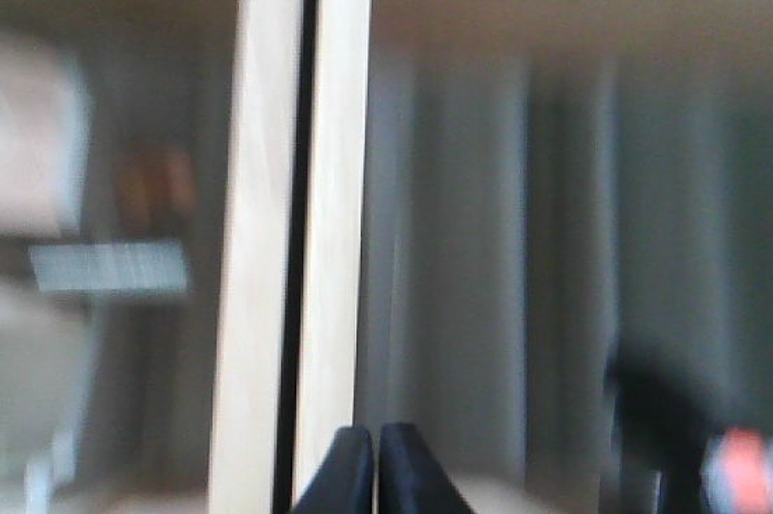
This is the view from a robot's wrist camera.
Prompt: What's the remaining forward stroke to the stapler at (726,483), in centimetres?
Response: 13 centimetres.

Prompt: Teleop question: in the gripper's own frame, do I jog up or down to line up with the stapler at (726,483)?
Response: Down.

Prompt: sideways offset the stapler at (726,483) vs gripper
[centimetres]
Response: Right by 15 centimetres.

